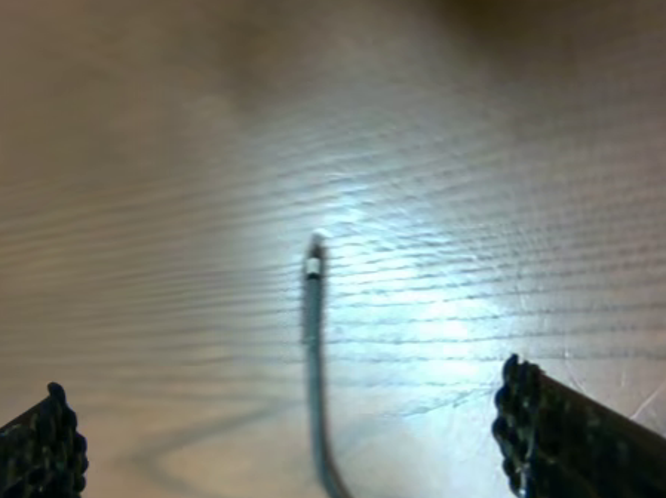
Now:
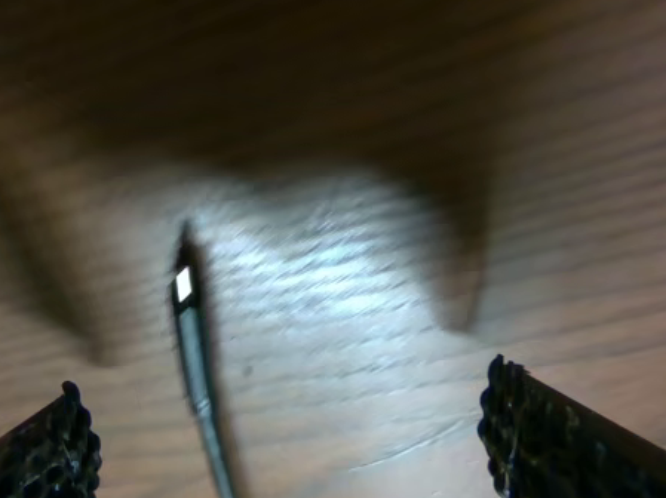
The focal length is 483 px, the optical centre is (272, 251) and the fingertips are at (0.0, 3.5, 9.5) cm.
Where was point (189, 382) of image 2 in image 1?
[305, 331]
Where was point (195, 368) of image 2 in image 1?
[310, 322]
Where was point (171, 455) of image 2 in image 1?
[282, 382]
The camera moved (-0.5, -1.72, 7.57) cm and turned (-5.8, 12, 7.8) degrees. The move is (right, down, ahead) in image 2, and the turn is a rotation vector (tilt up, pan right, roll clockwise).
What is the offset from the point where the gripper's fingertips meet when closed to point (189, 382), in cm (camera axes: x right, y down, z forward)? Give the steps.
Same point in image 1: (305, 331)
Lens distortion: small
Without the rotation = (305, 331) rotated by (5.8, -12, -7.8) degrees = (211, 283)
Shift in y = 283 - 382 = -99 px
Pixels from centre = 283 - 251 = 32 px
Depth = (focal length * move down - pixels from centre * move ahead) / shift = (483 * (-1.72) - 32 * 7.57) / (-99) = (-830.76 - 242.24) / (-99) = -1073 / (-99) = 10.8 cm
Right of the camera = (x - centre x) * depth / focal length = (189 - 272) * 10.8 / 483 = -1.9 cm
Down from the camera = (y - centre y) * depth / focal length = (382 - 251) * 10.8 / 483 = 2.9 cm
From the fingertips = (right, down, depth) - fingertips = (-1.9, 2.9, 10.8) - (0.0, 3.5, 9.5) = (-1.9, -0.6, 1.3) cm
Between the fingers? maybe
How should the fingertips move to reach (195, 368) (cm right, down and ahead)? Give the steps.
Same point in image 1: (310, 322)
Lens distortion: small
Without the rotation = (310, 322) rotated by (5.8, -12, -7.8) degrees = (215, 274)
Shift in y = 274 - 368 = -94 px
Pixels from centre = 274 - 251 = 23 px
Depth = (focal length * move down - pixels from centre * move ahead) / shift = (483 * (-1.72) - 23 * 7.57) / (-94) = (-830.76 - 174.11) / (-94) = -1004.87 / (-94) = 10.7 cm
Right of the camera = (x - centre x) * depth / focal length = (195 - 272) * 10.7 / 483 = -1.7 cm
Down from the camera = (y - centre y) * depth / focal length = (368 - 251) * 10.7 / 483 = 2.6 cm
From the fingertips = (right, down, depth) - fingertips = (-1.7, 2.6, 10.7) - (0.0, 3.5, 9.5) = (-1.7, -0.9, 1.2) cm
Between the fingers? maybe
